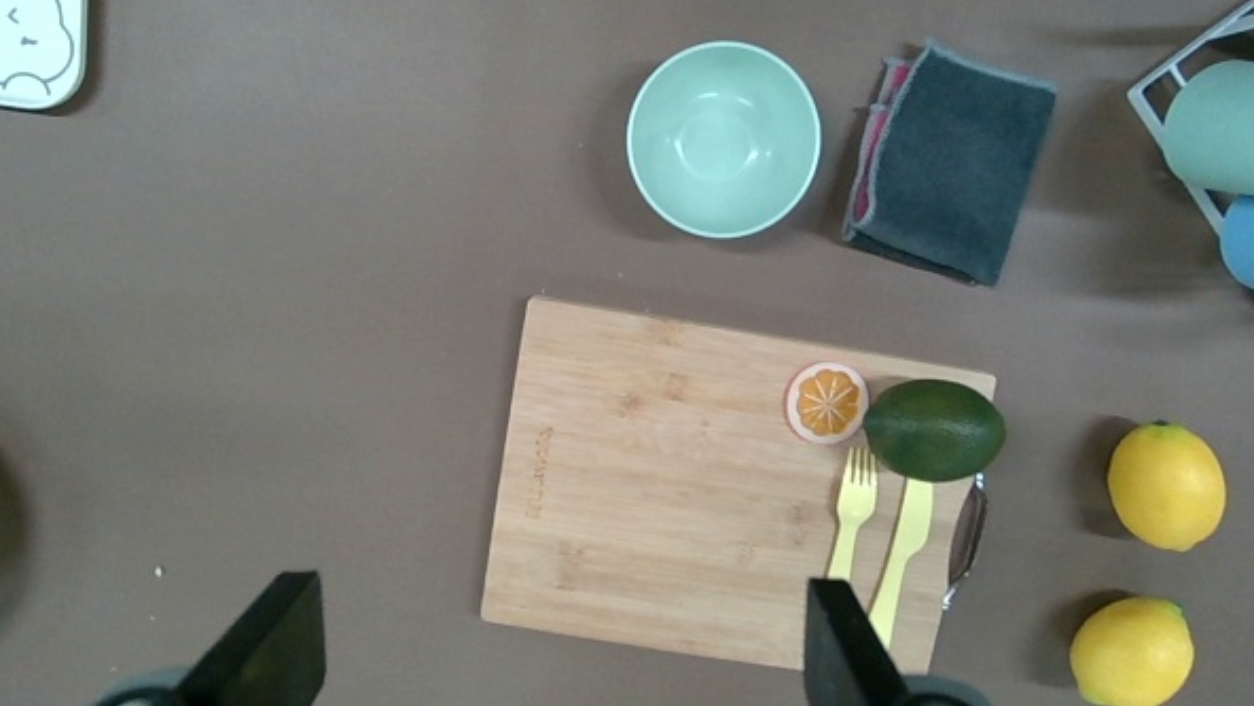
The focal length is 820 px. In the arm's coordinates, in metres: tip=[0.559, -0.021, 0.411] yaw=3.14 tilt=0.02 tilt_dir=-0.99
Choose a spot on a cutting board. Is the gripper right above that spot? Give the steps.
Cutting board: at (642, 486)
Spot straight below the gripper: (609, 325)
Gap right in the image ≈ 0.021 m
Gap up in the image ≈ -0.114 m
Image right, in the arm's axes = (cos(yaw), sin(yaw)) = (cos(3.14), sin(3.14)) = (-1.000, 0.002)
Image up, in the arm's axes = (-sin(yaw), cos(yaw)) = (-0.002, -1.000)
Move = gap right × image right + gap up × image up = 0.021 × (-1.000, 0.002) + (-0.114) × (-0.002, -1.000) = (-0.021, 0.114) m
Target = tip + move = (0.559, -0.021) + (-0.021, 0.114) = (0.538, 0.093) m
Distance to move = √((-0.021)² + 0.114²) = 0.116 m
Lined up (within 0.02 m)? 0.116 ≥ 0.02, so no
